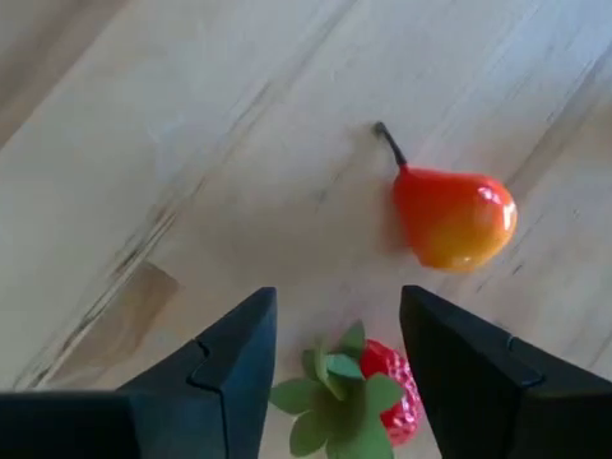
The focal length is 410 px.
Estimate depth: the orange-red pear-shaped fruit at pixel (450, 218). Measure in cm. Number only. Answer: 11.3
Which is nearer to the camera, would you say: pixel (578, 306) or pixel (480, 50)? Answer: pixel (480, 50)
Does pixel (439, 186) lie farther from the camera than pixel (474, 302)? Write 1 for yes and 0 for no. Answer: 0
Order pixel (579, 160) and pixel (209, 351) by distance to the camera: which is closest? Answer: pixel (209, 351)
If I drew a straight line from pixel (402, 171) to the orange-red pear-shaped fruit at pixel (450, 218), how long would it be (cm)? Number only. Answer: 2.3
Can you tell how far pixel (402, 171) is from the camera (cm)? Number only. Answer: 12.7
